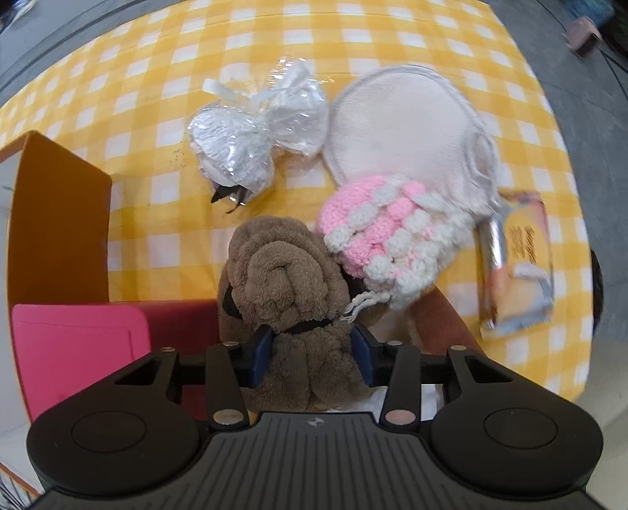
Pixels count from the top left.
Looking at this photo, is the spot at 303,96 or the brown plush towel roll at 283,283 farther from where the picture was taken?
the spot at 303,96
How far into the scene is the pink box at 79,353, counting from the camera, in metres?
approx. 0.089 metres
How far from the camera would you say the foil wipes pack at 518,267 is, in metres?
approx. 0.186 metres
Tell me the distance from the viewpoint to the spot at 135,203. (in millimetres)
approx. 208 millimetres
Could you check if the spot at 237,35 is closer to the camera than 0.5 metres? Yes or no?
yes
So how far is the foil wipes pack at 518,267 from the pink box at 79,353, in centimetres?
approx. 27.4 centimetres
